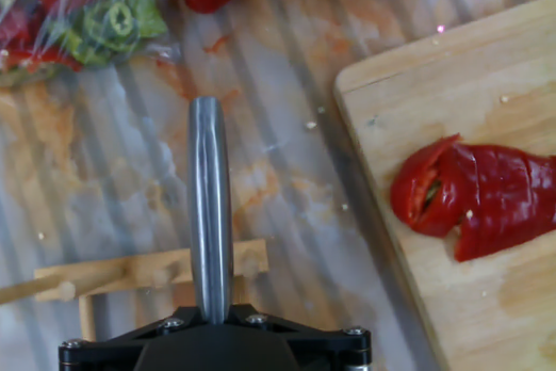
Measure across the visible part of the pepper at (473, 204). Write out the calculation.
Actual span ≈ 7.2 cm
Endpoints: (473, 145), (473, 258)
Apparent span = 258 − 145 = 113 px
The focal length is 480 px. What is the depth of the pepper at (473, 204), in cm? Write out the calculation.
Depth = focal length × actual span ÷ apparent span = 480 × 7.2 ÷ 113 = 30.6 cm
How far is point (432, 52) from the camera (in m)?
0.325
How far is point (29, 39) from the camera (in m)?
0.321
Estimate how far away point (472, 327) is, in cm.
30.4
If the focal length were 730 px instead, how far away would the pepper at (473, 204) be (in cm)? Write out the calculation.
Depth = focal length × actual span ÷ apparent span = 730 × 7.2 ÷ 113 = 46.5 cm
